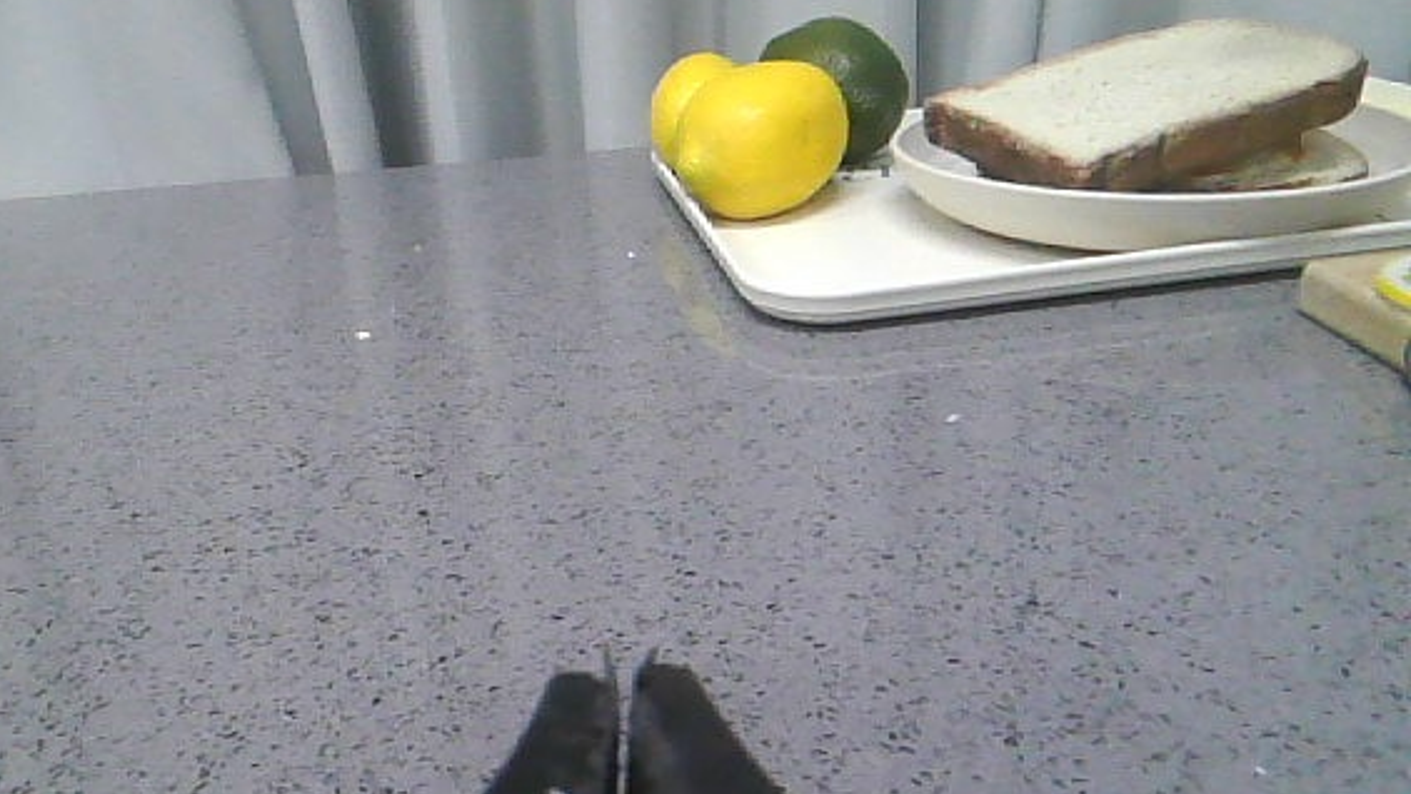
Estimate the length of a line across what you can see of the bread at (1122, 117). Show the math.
Real size ≈ 14.5 cm
Edges: (973, 160), (1357, 50)
Size in pixels = √((1357 - 973)² + (160 - 50)²) = 399 px
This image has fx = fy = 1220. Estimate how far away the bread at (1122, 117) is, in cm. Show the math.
Depth = focal length × real size / size in pixels = 1220 × 14.5 / 399 = 44.3 cm
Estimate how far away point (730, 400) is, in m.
0.360
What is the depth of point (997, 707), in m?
0.225
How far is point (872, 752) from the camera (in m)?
0.218
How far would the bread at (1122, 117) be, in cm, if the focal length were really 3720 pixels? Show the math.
Depth = focal length × real size / size in pixels = 3720 × 14.5 / 399 = 135.2 cm
